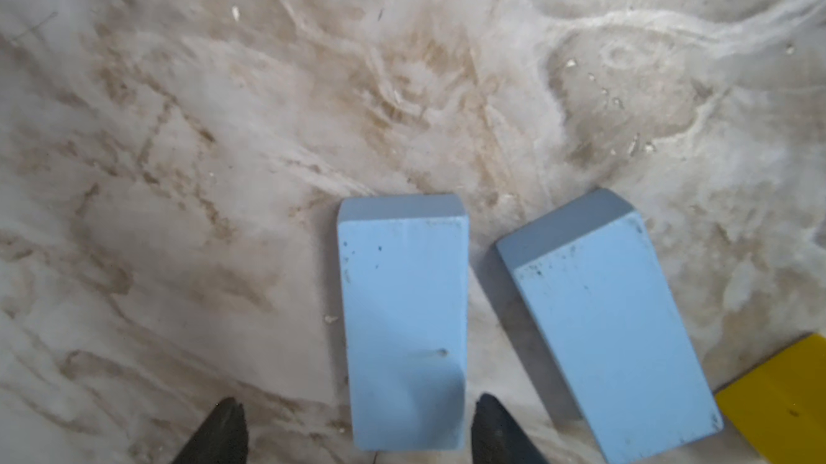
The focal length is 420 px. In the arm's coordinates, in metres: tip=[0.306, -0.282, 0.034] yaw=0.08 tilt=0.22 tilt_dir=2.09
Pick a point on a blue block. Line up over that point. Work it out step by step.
Blue block: at (403, 322)
Going straight down, the gripper lands at: (364, 384)
Offset right in the image ≈ 0.009 m
Offset up in the image ≈ 0.017 m
Image right, in the arm's axes = (cos(yaw), sin(yaw)) = (cos(0.08), sin(0.08)) = (0.997, 0.080)
Image up, in the arm's axes = (-sin(yaw), cos(yaw)) = (-0.080, 0.997)
Move = offset right · image right + offset up · image up = 0.009 · (0.997, 0.080) + 0.017 · (-0.080, 0.997) = (0.008, 0.018) m
Goal = tip + move = (0.306, -0.282) + (0.008, 0.018) = (0.314, -0.264) m
Distance to move = √(0.008² + 0.018²) = 0.01970 m
Lined up to begin with (within 0.02 m)? 0.01970 < 0.02, so yes
